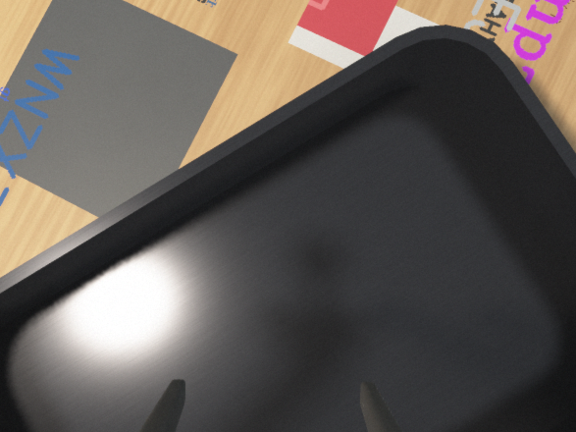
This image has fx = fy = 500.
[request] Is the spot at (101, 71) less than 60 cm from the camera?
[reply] yep
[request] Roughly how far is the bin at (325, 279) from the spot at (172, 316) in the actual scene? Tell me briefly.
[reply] A string stretched from the bin at (325, 279) to the spot at (172, 316) would measure 8.4 cm.
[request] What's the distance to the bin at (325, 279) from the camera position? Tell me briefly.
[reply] Seen from the camera, the bin at (325, 279) lies at a depth of 26.1 cm.
